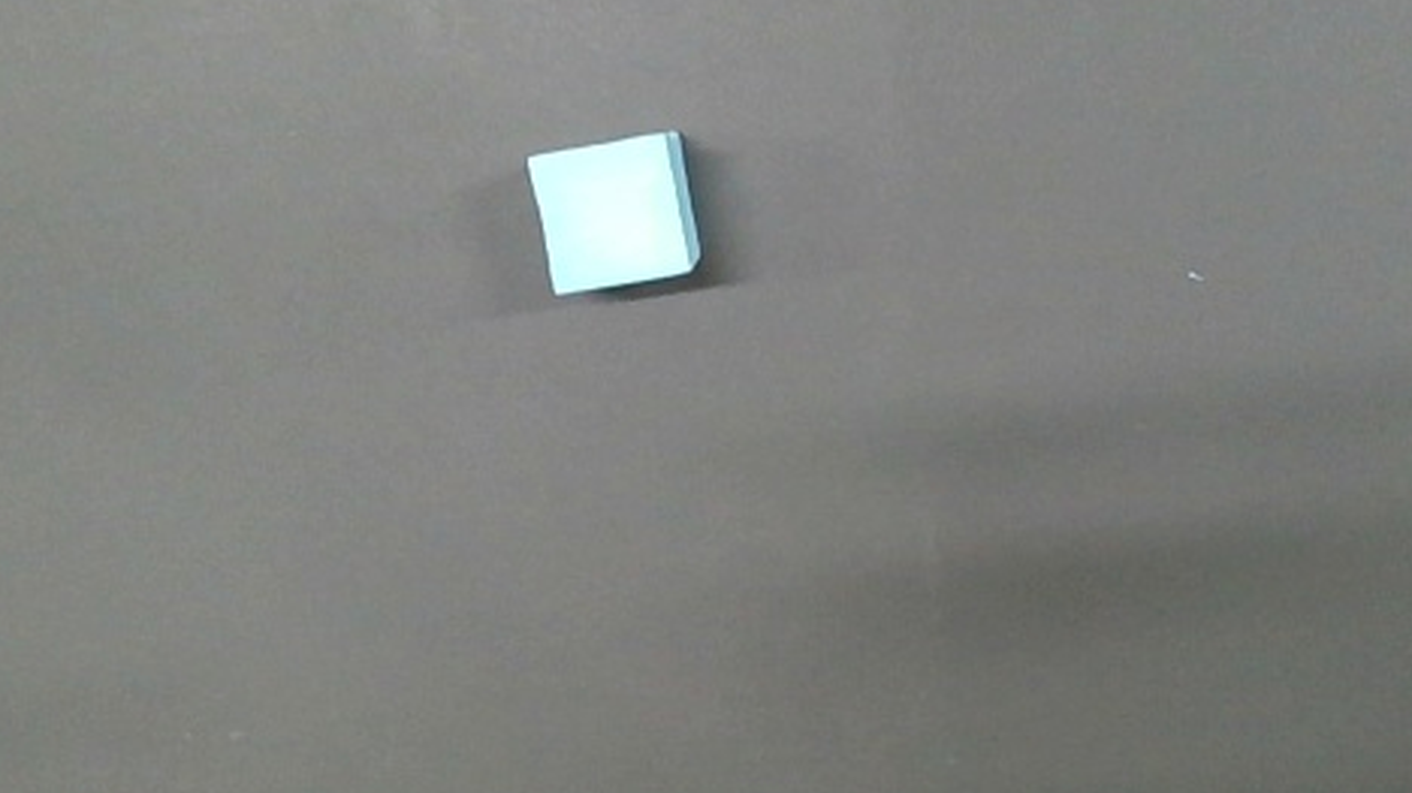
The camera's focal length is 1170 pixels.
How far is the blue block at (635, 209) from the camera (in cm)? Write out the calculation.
Physical span ≈ 6.3 cm
Edges: (544, 225), (690, 200)
Span in the image = sqrt((690 - 544)^2 + (225 - 200)^2) = 148 px
Distance = focal length * physical span / span in the image = 1170 * 6.3 / 148 = 49.8 cm
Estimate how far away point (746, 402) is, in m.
0.58
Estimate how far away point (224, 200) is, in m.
0.55
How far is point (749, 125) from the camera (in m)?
0.55
